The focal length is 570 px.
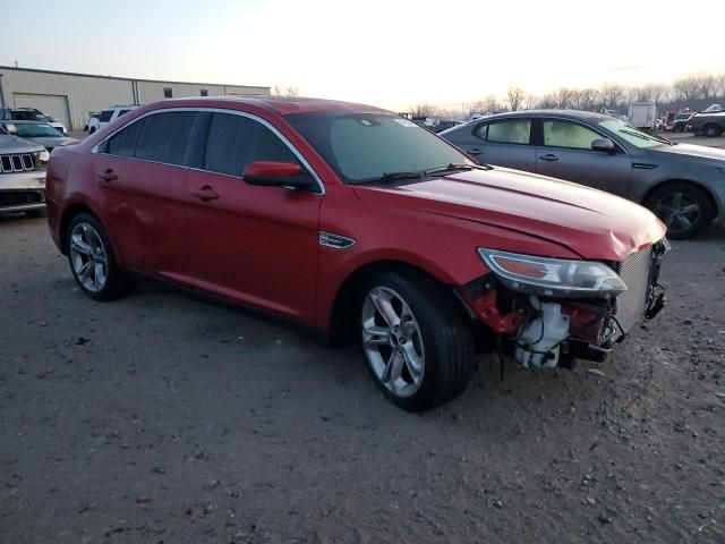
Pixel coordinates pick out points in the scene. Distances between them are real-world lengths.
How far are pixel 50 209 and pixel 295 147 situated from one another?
3.04m

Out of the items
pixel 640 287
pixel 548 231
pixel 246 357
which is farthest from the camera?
pixel 246 357

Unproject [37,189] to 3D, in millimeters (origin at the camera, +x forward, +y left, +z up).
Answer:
(8289, 4722, 1195)

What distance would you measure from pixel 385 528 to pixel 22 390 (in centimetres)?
241

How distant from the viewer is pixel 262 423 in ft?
9.97

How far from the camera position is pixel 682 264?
230 inches

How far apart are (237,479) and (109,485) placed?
56 centimetres

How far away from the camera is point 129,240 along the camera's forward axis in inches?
174

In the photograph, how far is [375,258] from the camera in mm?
2990

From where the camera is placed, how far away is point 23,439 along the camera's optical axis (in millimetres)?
2889

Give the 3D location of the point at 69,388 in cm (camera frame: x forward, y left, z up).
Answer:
(341, 175, -70)

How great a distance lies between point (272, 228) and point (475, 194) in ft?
3.98

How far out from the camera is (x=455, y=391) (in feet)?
9.63

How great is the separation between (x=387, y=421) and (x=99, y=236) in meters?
3.07

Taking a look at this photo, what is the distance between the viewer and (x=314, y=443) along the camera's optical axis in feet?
9.39

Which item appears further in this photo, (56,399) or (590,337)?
(56,399)

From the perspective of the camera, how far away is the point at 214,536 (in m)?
2.24

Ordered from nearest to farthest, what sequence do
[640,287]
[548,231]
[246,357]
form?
[548,231], [640,287], [246,357]

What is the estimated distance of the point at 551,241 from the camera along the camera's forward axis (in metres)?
2.66

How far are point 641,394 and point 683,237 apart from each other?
4.41 metres

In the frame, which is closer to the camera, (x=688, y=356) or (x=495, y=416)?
(x=495, y=416)

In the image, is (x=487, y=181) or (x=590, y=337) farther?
(x=487, y=181)

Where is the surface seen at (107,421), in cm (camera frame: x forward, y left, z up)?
(305, 137, -80)
